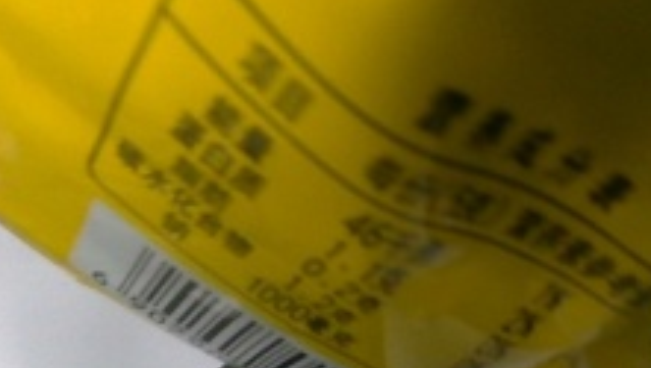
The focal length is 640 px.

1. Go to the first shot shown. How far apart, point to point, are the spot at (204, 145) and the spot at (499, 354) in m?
roughly 0.028 m
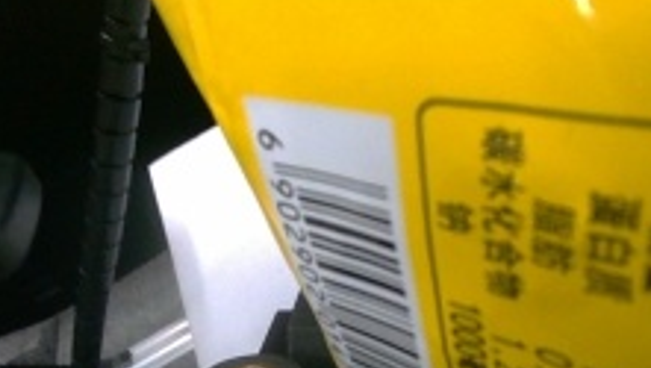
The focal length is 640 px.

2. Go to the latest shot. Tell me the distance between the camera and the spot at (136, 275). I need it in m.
Close to 1.431 m.
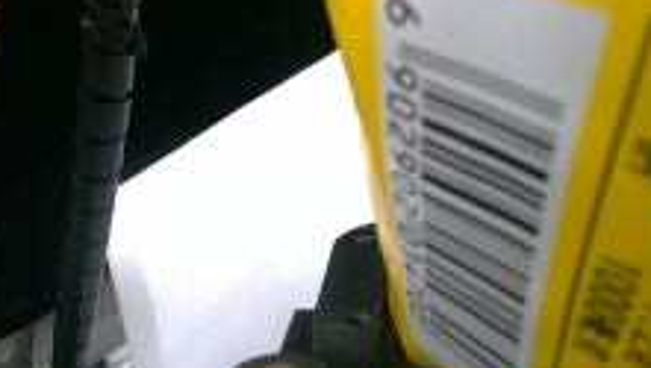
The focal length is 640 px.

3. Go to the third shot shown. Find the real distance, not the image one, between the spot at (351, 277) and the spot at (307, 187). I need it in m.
Around 0.239 m, point to point.
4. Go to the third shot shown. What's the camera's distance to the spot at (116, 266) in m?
Estimated at 0.360 m.
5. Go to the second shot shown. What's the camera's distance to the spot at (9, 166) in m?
Maybe 0.305 m.
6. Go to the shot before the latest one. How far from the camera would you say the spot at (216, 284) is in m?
I'd estimate 0.307 m.
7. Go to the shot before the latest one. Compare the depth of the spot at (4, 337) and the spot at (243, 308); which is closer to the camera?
That's the spot at (243, 308).
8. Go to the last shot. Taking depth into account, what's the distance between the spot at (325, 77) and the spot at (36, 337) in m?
Roughly 1.202 m in a straight line.
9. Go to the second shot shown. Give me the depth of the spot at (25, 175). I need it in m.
It's 0.303 m away.
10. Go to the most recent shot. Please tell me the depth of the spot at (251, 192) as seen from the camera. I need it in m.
Roughly 0.351 m.
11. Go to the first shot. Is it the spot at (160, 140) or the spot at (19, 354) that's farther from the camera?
The spot at (19, 354) is the more distant one.
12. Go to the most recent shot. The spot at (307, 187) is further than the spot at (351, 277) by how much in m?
0.238 m more distance.
